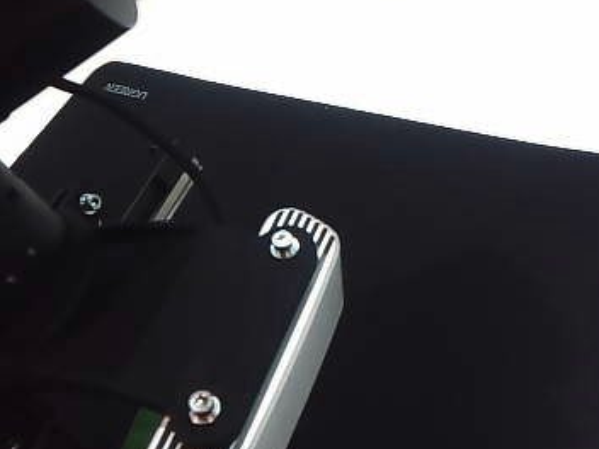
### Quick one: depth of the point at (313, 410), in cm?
30.8 cm

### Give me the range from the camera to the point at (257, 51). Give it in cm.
46.0 cm

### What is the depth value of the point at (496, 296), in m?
0.312 m

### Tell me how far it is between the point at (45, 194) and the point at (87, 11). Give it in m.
0.290 m

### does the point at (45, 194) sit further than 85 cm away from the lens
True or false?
false

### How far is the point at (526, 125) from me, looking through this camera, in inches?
14.2 in

